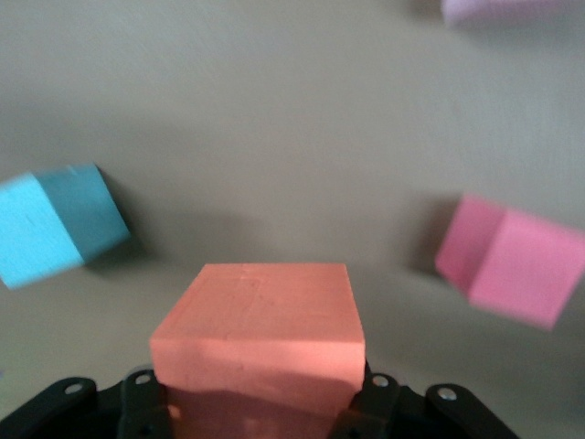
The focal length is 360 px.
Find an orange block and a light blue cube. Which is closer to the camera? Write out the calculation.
Orange block: at (259, 351), depth ≈ 10.4 cm
Light blue cube: at (59, 215), depth ≈ 21.8 cm
Compare the depths: 10.4 < 21.8
Closer to the camera: orange block
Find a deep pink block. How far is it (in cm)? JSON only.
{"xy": [516, 262], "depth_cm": 21.3}
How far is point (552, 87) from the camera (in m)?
0.242
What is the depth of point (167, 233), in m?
0.281
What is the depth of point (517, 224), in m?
0.208
